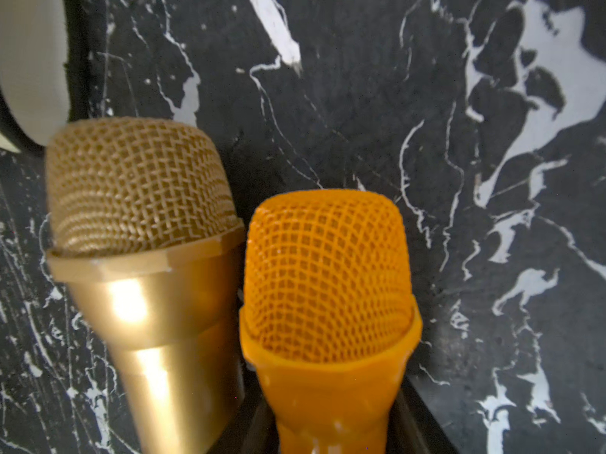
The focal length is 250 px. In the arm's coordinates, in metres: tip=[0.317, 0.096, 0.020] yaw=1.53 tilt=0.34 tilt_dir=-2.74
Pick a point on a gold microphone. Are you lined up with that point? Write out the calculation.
Gold microphone: pixel (147, 229)
Going straight down, the gripper lands at: (338, 357)
Error right in the image ≈ -0.039 m
Error up in the image ≈ 0.056 m
Image right, in the arm's axes = (cos(yaw), sin(yaw)) = (cos(1.53), sin(1.53)) = (0.041, 0.999)
Image up, in the arm's axes = (-sin(yaw), cos(yaw)) = (-0.999, 0.041)
Move = error right × image right + error up × image up = -0.039 × (0.041, 0.999) + 0.056 × (-0.999, 0.041) = (-0.058, -0.037) m
Goal = tip + move = (0.317, 0.096) + (-0.058, -0.037) = (0.259, 0.059) m
Length of the move = √((-0.058)² + (-0.037)²) = 0.069 m
Lined up (within 0.02 m)? 0.069 ≥ 0.02, so no
